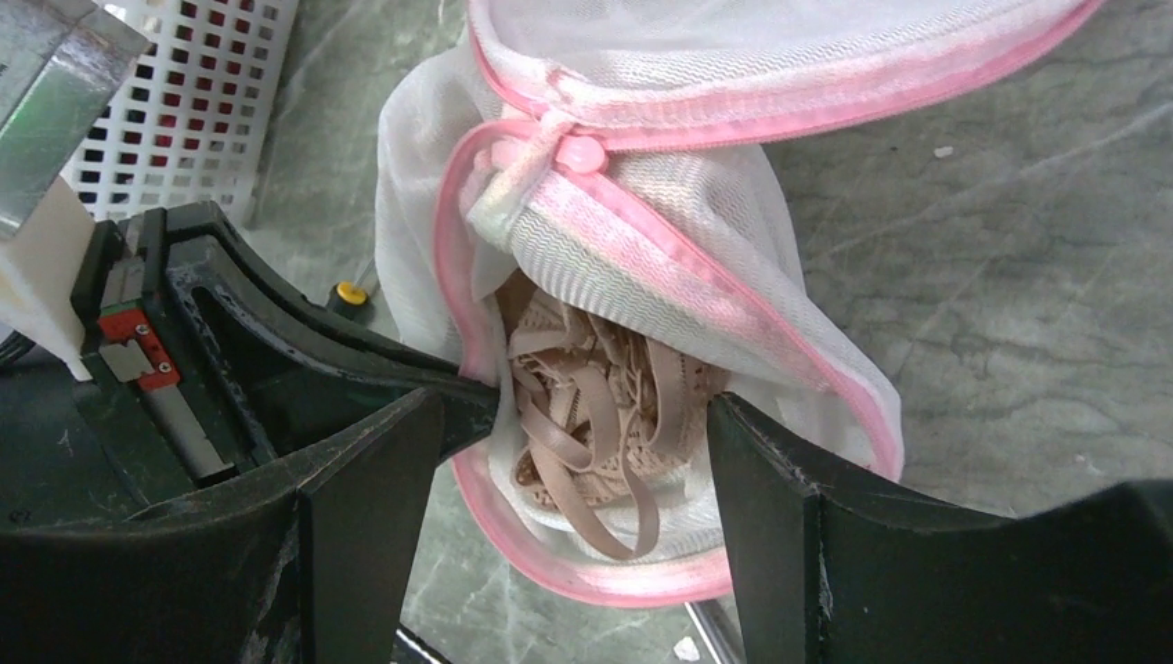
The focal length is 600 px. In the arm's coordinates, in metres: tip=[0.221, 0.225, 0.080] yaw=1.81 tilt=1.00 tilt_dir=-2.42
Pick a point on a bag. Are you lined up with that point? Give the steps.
Bag: at (580, 186)
Where the gripper would land if lowered vertically: (629, 393)
Error right in the image ≈ 0.009 m, after correcting for the viewing angle (in raw pixels, the point is left of the landing spot)
Error up in the image ≈ 0.051 m
Image right, in the arm's axes = (cos(yaw), sin(yaw)) = (cos(1.81), sin(1.81)) = (-0.237, 0.972)
Image up, in the arm's axes = (-sin(yaw), cos(yaw)) = (-0.972, -0.237)
Move = error right × image right + error up × image up = 0.009 × (-0.237, 0.972) + 0.051 × (-0.972, -0.237) = (-0.052, -0.003) m
Target = tip + move = (0.221, 0.225) + (-0.052, -0.003) = (0.169, 0.222) m
Length of the move = √((-0.052)² + (-0.003)²) = 0.052 m
Lined up (within 0.02 m)? 0.052 ≥ 0.02, so no
